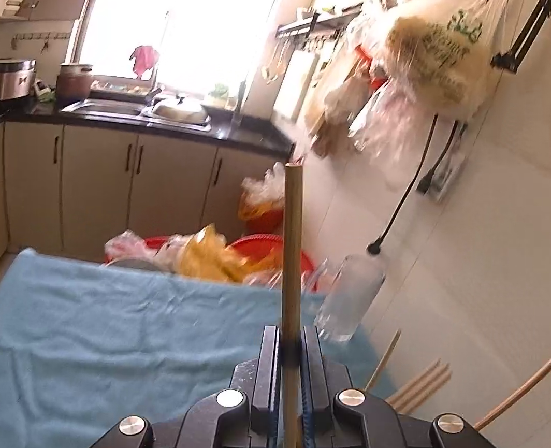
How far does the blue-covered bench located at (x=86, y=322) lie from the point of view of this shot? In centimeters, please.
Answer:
41 centimeters or so.
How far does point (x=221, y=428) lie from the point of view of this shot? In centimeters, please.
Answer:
7 centimeters or so.
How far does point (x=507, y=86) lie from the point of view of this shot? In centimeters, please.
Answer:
46 centimeters or so.
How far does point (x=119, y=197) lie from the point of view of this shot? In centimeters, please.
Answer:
138 centimeters or so.
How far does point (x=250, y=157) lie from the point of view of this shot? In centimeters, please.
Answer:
145 centimeters or so.
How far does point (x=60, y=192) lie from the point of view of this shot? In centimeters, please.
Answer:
128 centimeters or so.
